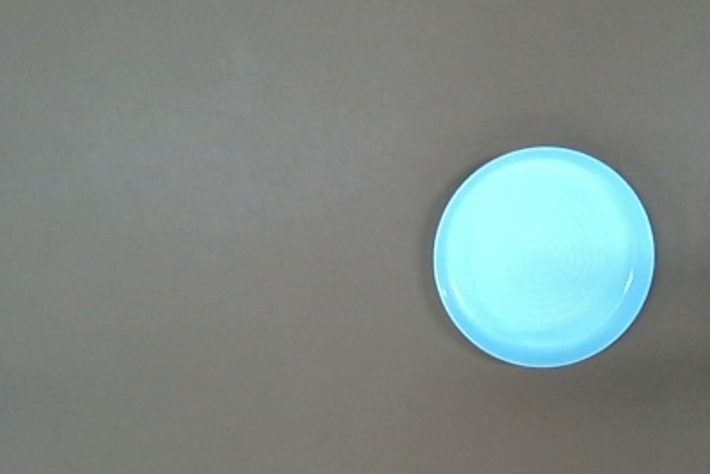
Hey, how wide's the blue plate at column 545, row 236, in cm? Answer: 18.6
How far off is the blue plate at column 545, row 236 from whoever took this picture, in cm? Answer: 59.2
